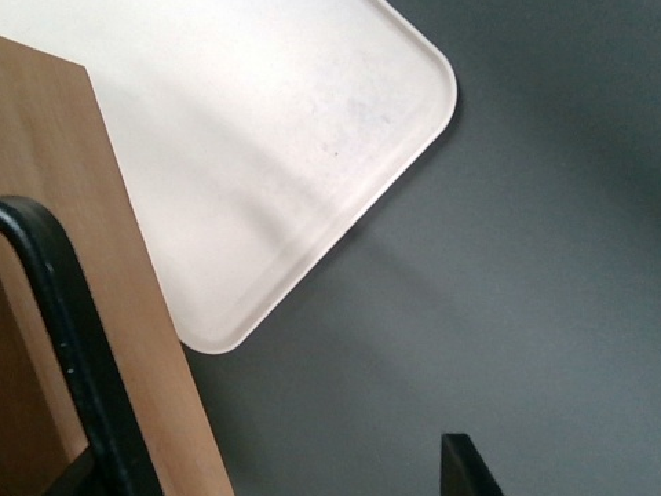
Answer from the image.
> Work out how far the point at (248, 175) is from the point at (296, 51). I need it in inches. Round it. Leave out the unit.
3
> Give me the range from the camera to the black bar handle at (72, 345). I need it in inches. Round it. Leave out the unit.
5
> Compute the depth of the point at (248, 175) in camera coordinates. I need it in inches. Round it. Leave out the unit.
15
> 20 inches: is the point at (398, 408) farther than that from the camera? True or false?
false
